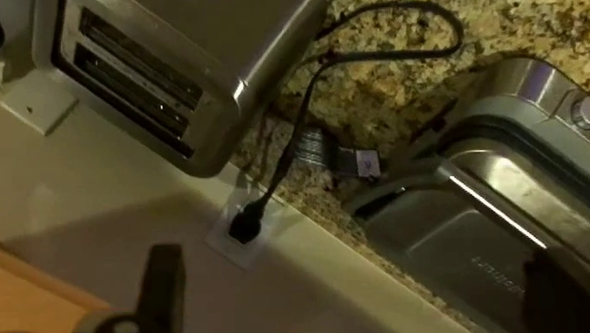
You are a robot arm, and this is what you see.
Operator: Point 219,282 is it farther from camera than point 72,300? Return a boolean.
Robot: True
Operator: Depth of point 486,1 from the viewer? No need to be exact.
Robot: About 0.67 m
Operator: Has point 292,224 got more than 1.9 m of space between it and the camera? Return a boolean.
Robot: False
Operator: Give me the depth of point 180,116. No need to be exact.
Robot: About 0.69 m
Operator: the camera and point 320,289 less than 1.9 m apart? Return a boolean.
Robot: True
Operator: Quick one: depth of point 236,241? No need to be exact.
Robot: About 0.80 m
Operator: Please give distance of point 292,224 from point 320,289. No need to be exact.
Robot: About 0.09 m
Operator: Please estimate how far point 72,300 lies from point 180,116. No need to be exact.
Robot: About 0.35 m
